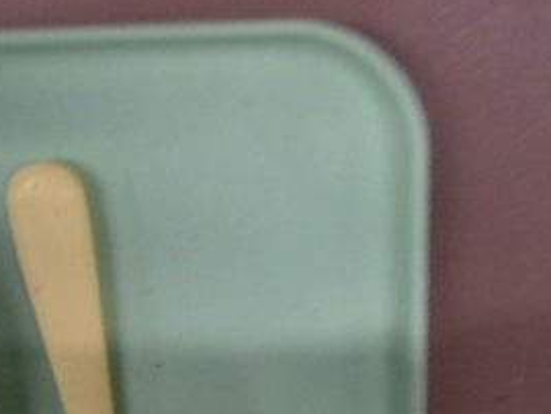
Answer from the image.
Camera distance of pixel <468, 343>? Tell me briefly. The distance between the lens and pixel <468, 343> is 222 millimeters.
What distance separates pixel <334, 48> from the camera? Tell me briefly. Pixel <334, 48> has a depth from the camera of 204 millimeters.
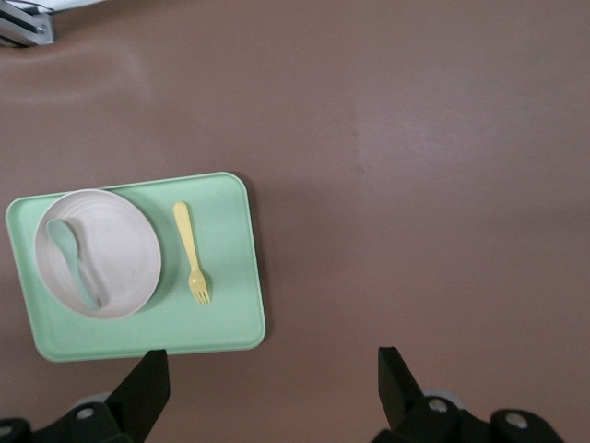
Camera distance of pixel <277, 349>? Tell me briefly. The distance between the lens and pixel <277, 349> is 543 millimeters.
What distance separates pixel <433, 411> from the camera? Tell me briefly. Pixel <433, 411> has a depth from the camera of 101 millimeters.
